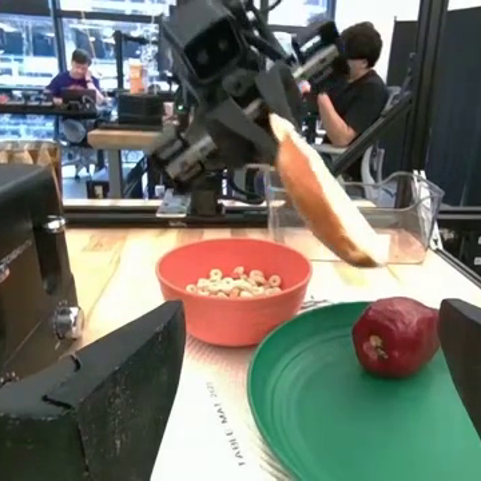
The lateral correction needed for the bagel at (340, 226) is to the right.
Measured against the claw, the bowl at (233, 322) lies left.
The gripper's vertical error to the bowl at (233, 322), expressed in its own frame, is 131 mm down.
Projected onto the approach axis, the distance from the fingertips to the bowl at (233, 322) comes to 226 mm.
